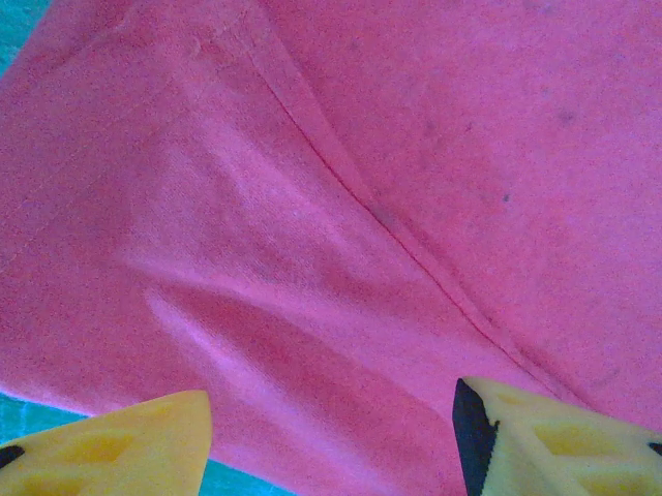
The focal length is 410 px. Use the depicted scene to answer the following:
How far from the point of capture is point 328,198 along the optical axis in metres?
0.13

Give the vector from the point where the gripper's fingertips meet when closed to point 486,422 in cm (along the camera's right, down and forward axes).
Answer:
(2.9, -0.3, -1.9)

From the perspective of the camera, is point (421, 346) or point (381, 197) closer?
point (381, 197)

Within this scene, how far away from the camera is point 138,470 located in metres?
0.06

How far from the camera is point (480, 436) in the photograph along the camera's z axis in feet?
0.26

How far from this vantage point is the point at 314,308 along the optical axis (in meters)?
0.14

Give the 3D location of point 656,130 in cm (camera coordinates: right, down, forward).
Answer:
(12.1, -4.3, 14.7)

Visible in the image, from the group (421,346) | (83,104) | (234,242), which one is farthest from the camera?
(421,346)

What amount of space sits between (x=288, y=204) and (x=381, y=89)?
0.145 ft

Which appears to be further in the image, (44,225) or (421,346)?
(421,346)

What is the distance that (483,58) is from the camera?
12.5 centimetres

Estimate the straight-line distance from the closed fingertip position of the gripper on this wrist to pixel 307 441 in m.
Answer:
0.08

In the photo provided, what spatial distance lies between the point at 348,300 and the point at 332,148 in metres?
0.05

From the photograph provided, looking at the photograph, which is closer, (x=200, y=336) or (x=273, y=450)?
(x=200, y=336)

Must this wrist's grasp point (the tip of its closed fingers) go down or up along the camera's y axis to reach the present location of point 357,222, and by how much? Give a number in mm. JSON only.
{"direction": "up", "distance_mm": 43}

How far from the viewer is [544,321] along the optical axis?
0.539 ft

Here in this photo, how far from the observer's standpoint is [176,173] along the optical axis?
116 mm

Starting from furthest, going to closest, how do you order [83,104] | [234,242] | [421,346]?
[421,346] → [234,242] → [83,104]

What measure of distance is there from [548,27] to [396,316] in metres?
0.11

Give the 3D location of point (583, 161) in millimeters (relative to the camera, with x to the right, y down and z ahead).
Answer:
(92, -31, 145)

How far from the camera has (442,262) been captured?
0.14m

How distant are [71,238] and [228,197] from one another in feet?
0.15

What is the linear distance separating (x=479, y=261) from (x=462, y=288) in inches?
0.45

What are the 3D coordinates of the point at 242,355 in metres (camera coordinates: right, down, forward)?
(-0.029, 0.037, 0.139)

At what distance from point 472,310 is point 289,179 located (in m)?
0.09

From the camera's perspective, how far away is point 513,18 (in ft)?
0.40

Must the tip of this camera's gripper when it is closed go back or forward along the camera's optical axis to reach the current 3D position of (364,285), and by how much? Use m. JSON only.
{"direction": "forward", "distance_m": 0.047}
